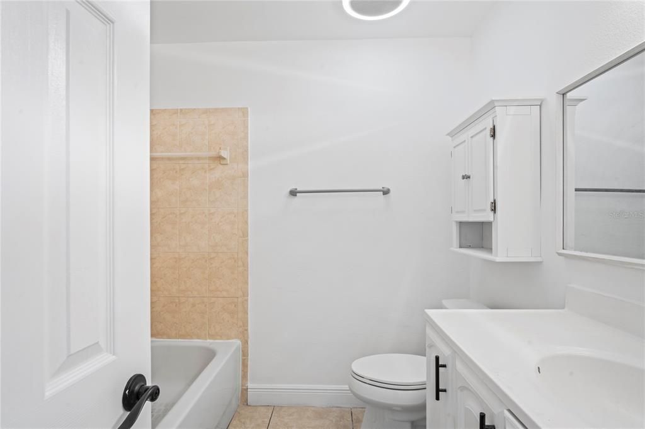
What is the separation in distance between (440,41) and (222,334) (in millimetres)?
2321

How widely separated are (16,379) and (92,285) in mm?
173

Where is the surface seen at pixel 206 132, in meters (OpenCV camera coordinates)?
(-0.75, -0.53, 2.44)

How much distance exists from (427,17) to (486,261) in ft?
4.67

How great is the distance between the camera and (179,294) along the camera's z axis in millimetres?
2445

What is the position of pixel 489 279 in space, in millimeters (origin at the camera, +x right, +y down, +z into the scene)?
(907, 355, 2047)

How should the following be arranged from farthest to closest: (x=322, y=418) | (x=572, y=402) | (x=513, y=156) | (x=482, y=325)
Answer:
(x=322, y=418), (x=513, y=156), (x=482, y=325), (x=572, y=402)

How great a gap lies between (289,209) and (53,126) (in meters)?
1.89

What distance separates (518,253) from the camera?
1.57 m

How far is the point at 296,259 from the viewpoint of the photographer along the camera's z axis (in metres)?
2.40

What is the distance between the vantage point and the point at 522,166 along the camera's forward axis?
1574 millimetres

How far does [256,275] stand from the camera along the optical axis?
7.89ft

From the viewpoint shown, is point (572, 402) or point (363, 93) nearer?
point (572, 402)

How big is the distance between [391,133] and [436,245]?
29.9 inches

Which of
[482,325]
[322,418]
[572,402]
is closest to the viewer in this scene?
[572,402]

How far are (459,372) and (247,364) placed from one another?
5.56ft

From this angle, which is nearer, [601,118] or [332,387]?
[601,118]

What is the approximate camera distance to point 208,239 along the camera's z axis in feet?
7.97

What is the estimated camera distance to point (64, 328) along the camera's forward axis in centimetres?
54

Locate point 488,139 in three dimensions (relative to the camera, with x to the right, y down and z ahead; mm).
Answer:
(719, -323, 1629)

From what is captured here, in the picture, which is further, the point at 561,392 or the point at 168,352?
the point at 168,352

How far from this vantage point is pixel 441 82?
2365mm

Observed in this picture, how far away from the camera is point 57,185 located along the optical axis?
20.7 inches
